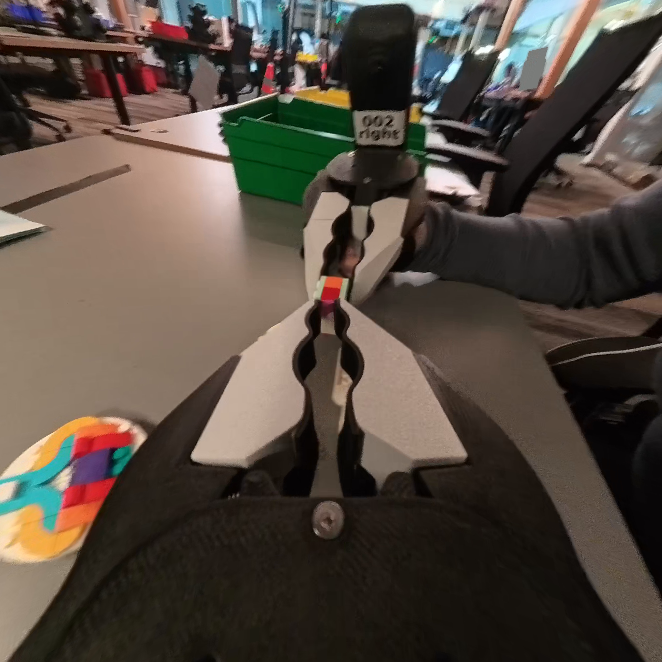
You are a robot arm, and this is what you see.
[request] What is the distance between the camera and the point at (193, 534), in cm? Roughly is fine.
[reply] about 5 centimetres
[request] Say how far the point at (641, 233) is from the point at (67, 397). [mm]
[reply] about 503 millimetres
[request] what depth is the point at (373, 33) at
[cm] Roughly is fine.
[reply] about 16 centimetres
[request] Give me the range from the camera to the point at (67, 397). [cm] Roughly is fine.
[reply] about 18 centimetres
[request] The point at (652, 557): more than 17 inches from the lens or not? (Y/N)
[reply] N
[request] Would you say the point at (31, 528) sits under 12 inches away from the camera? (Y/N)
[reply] Y
